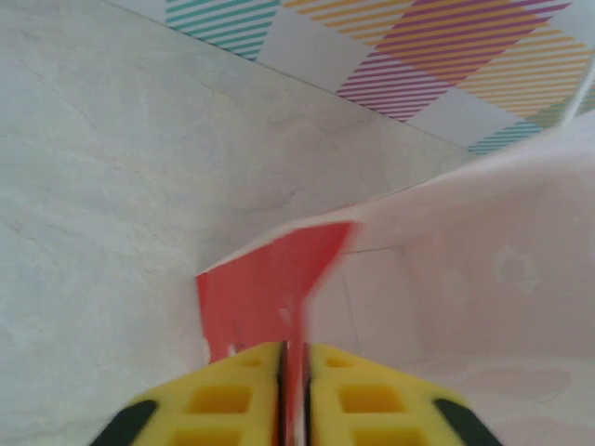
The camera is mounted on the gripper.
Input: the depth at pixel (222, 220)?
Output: ~12.6 inches.
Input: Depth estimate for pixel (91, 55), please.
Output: ~12.1 inches.
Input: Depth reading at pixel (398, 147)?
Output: ~15.8 inches.
